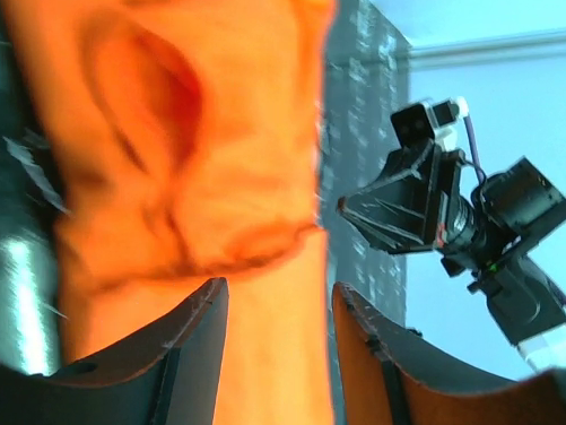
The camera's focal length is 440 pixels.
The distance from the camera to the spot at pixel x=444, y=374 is 7.3 cm.
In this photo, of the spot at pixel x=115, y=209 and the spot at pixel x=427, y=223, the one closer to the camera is the spot at pixel x=115, y=209.
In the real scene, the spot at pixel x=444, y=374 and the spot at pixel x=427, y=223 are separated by 31.2 cm, point to point.
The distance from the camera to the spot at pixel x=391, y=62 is 57.5 cm.
